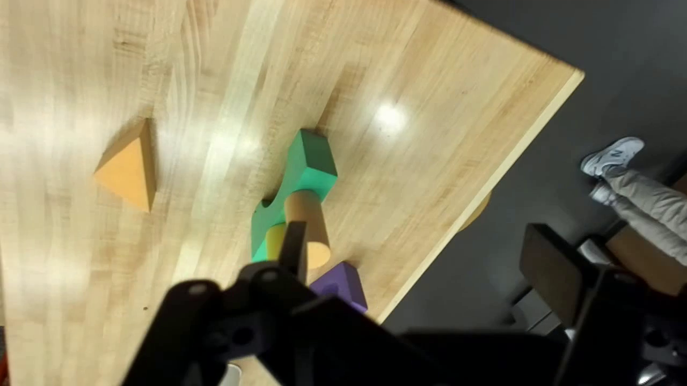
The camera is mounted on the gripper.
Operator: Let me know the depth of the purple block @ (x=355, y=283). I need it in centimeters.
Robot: 59.5
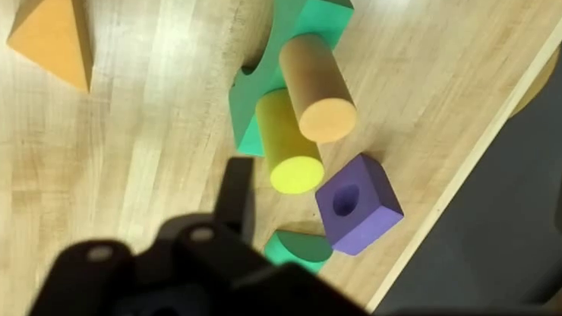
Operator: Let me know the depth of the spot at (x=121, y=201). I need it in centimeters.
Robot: 58.1
